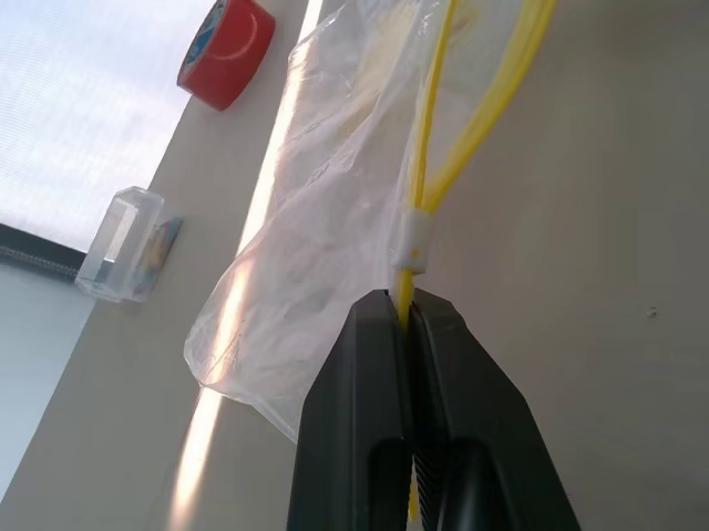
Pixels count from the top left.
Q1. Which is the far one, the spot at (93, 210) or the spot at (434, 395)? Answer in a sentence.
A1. Looking at the spot at (93, 210) and the spot at (434, 395), the one further back is the spot at (93, 210).

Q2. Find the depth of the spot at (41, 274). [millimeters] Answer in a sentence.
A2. The distance between the lens and the spot at (41, 274) is 725 millimeters.

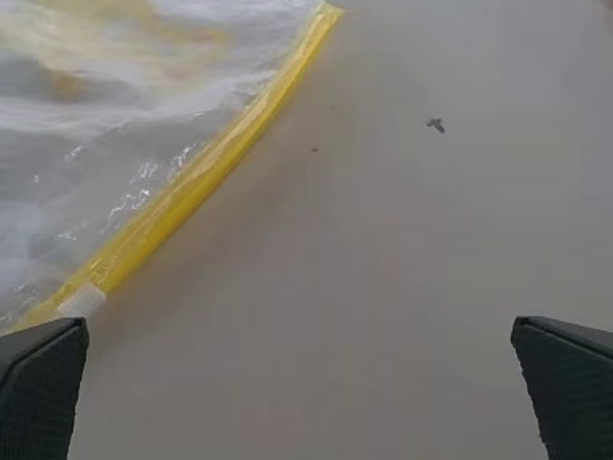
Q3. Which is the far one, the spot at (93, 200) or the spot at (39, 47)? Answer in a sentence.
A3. Looking at the spot at (93, 200) and the spot at (39, 47), the one further back is the spot at (39, 47).

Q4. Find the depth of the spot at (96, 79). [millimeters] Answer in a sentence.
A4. The distance between the lens and the spot at (96, 79) is 225 millimeters.

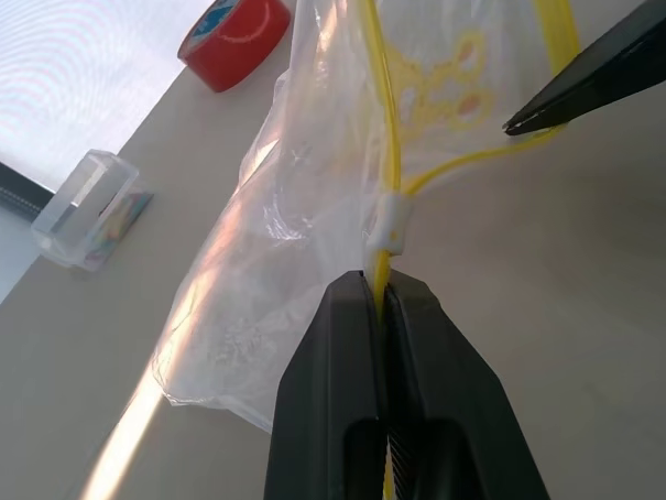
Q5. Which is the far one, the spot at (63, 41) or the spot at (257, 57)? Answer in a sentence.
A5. Looking at the spot at (63, 41) and the spot at (257, 57), the one further back is the spot at (63, 41).

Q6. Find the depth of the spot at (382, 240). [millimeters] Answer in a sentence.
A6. The distance between the lens and the spot at (382, 240) is 88 millimeters.

